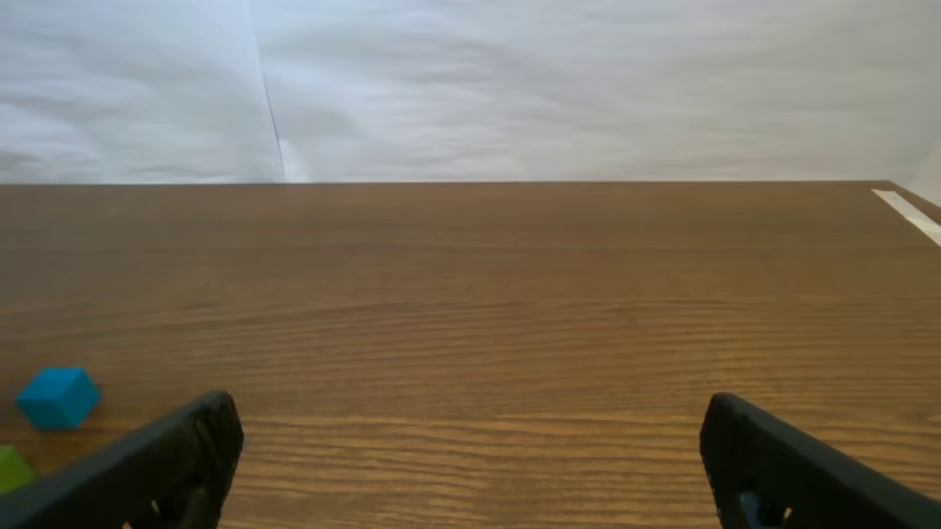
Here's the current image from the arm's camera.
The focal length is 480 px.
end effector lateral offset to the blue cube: Left 25.7cm
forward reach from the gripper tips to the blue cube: 14.3cm
